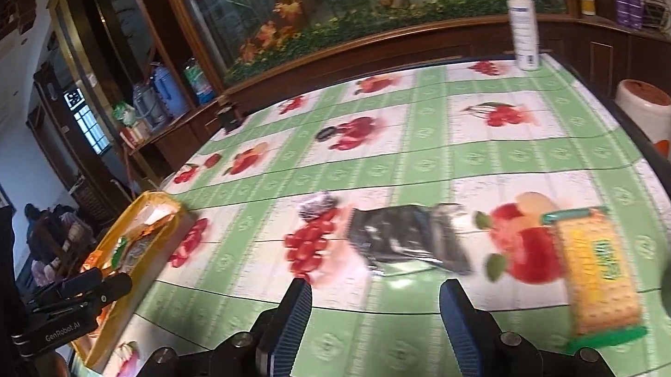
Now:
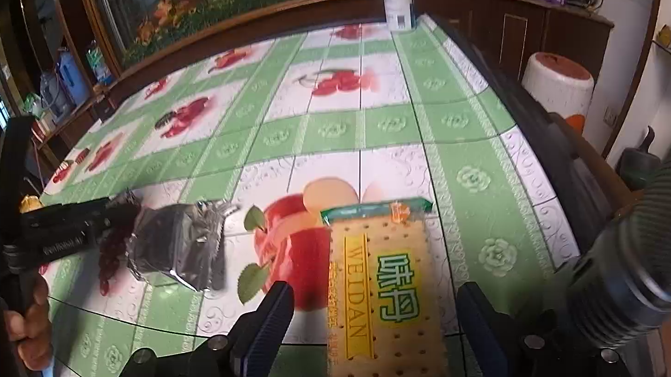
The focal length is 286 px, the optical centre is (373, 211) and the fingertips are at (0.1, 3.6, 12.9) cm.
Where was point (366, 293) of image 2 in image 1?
[592, 263]
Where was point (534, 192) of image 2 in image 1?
[660, 205]
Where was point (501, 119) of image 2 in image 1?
[632, 152]
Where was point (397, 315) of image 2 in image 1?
[612, 275]
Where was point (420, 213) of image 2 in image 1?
[607, 215]
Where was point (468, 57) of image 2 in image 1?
[598, 99]
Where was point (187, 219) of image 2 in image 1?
[432, 218]
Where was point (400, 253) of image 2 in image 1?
[604, 240]
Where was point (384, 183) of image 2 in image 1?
[570, 197]
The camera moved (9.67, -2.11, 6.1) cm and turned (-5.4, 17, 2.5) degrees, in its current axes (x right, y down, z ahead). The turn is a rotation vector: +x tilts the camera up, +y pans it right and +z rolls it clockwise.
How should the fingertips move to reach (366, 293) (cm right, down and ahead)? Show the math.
Match in image 1: (592, 263)
Lens distortion: too large to triangulate
Depth by eye ≈ 11.7 cm
Right of the camera = (x − centre x) × depth / focal length = (366 − 373) × 11.7 / 286 = -0.3 cm
Down from the camera = (y − centre y) × depth / focal length = (293 − 211) × 11.7 / 286 = 3.4 cm
Offset = (right, down, depth) − fingertips = (-0.3, 3.4, 11.7) − (0.1, 3.6, 12.9) = (-0.4, -0.2, -1.2) cm
Between the fingers? yes
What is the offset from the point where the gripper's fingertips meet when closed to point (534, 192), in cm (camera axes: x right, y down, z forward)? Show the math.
Match in image 1: (660, 205)
Lens distortion: too large to triangulate
Depth by eye ≈ 16.1 cm
Right of the camera ≈ 10.3 cm
Down from the camera ≈ -1.2 cm
Offset = (right, down, depth) − fingertips = (10.3, -1.2, 16.1) − (0.1, 3.6, 12.9) = (10.2, -4.8, 3.2) cm
Between the fingers? no
